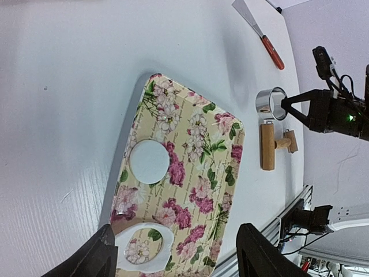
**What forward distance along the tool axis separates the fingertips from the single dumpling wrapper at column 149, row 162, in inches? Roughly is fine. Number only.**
6

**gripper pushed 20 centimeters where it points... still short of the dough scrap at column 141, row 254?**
No.

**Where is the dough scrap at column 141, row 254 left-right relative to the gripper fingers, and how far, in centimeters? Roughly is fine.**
5 to the left

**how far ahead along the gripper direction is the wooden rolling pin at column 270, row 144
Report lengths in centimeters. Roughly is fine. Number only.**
29

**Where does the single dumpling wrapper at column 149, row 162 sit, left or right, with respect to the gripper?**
left

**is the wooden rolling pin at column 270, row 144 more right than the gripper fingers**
Yes.

